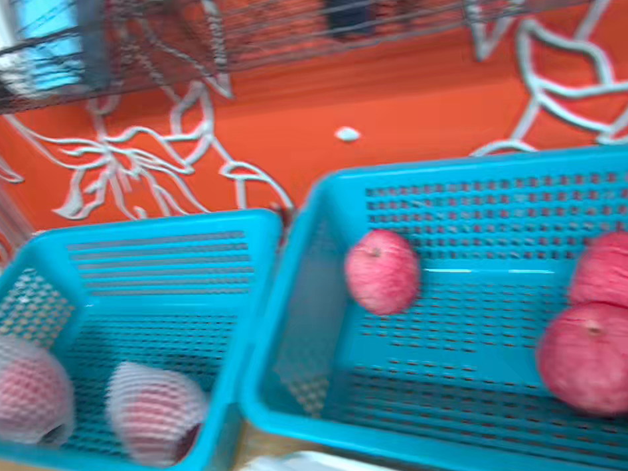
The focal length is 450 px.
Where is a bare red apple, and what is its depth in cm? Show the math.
Location: (382, 264)
Edges: (345, 272), (419, 272)
Size in the image = 419 - 345 = 74 px
True size ≈ 6.7 cm
Distance from the camera = focal length * true size / size in the image = 450 * 6.7 / 74 = 40.7 cm
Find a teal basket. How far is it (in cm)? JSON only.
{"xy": [422, 385], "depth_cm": 38.6}
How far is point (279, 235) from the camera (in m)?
0.421
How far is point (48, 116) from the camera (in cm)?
59.0
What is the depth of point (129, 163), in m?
0.593
